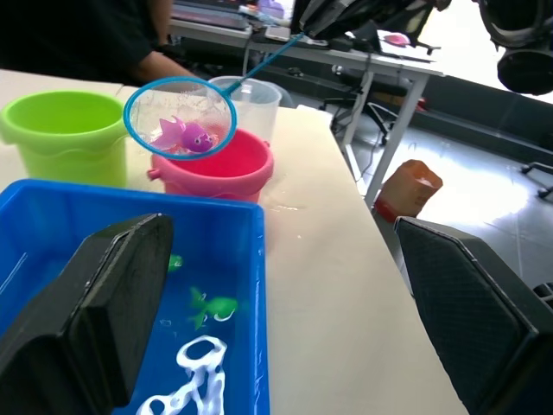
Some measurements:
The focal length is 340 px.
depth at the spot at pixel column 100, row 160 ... 29.1 centimeters
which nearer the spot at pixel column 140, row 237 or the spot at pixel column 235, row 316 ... the spot at pixel column 140, row 237
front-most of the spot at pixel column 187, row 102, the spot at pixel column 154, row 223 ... the spot at pixel column 154, row 223
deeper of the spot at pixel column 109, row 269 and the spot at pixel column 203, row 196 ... the spot at pixel column 203, row 196
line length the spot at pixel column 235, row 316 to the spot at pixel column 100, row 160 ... 17.6 centimeters
